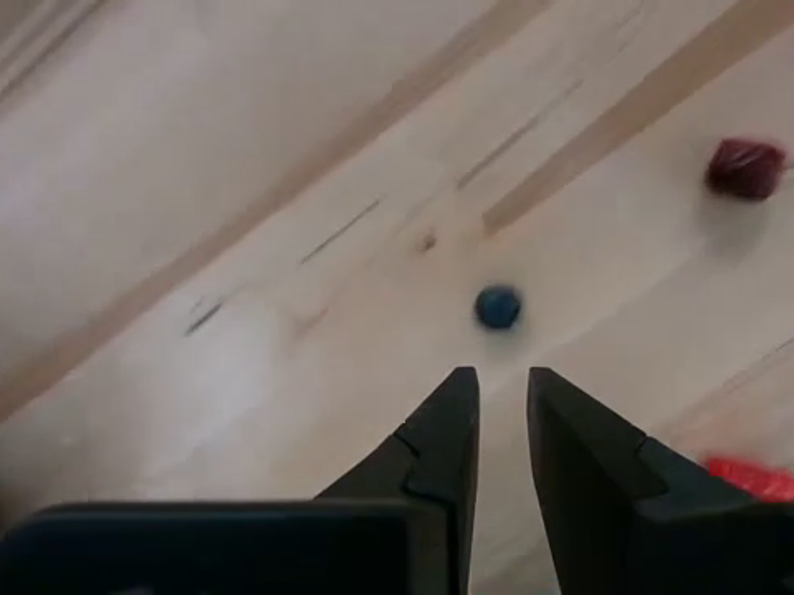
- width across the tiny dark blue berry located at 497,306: 1.3 cm
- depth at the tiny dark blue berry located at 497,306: 16.1 cm
